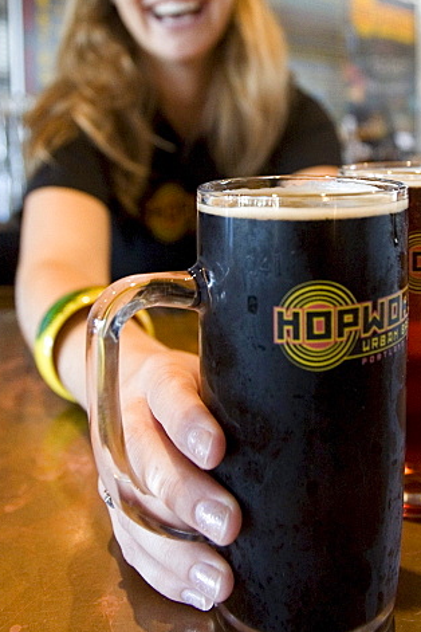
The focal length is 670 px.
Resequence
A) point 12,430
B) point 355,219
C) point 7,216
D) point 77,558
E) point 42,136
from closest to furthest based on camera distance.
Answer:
point 355,219, point 77,558, point 12,430, point 42,136, point 7,216

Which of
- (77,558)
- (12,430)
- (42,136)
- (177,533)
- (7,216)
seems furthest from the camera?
(7,216)

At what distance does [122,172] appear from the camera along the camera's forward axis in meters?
1.28

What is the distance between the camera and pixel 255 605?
391mm

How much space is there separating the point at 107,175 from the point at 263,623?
39.0 inches

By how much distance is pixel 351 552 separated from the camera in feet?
1.23

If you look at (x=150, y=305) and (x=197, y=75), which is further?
(x=197, y=75)

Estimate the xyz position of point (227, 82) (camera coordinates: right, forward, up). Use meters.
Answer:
(0.04, 1.40, 0.51)

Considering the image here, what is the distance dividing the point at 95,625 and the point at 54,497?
0.16 m

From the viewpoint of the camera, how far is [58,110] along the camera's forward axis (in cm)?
123

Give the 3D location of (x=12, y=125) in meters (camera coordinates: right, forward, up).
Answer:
(-0.88, 2.94, 0.86)

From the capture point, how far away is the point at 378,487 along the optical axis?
0.38 metres

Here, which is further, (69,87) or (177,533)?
(69,87)

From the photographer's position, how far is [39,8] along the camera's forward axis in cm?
291

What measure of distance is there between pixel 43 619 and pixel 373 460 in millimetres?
219

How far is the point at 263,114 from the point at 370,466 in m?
1.13

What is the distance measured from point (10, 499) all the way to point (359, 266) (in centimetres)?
37

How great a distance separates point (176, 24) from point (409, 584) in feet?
3.66

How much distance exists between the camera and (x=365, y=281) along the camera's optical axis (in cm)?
34

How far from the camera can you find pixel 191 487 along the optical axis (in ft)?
1.31

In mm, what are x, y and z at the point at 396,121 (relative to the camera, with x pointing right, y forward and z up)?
(1557, 5316, 1624)

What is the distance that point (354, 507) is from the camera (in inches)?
14.6

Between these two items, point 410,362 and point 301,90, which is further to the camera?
point 301,90
